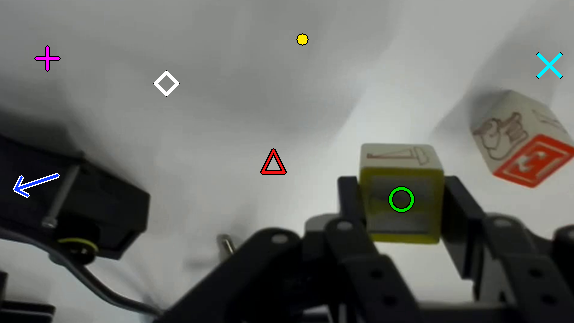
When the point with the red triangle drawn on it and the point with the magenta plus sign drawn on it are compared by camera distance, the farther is the point with the red triangle drawn on it.
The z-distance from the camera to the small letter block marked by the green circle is 158 mm.
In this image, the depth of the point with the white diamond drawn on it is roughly 190 mm.
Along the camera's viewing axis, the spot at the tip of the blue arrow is 182 mm out.
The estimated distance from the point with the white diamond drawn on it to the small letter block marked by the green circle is 108 mm.
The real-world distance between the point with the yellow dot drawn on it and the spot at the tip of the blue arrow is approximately 127 mm.
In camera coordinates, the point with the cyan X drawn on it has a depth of 194 mm.
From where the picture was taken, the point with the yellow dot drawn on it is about 178 mm away.
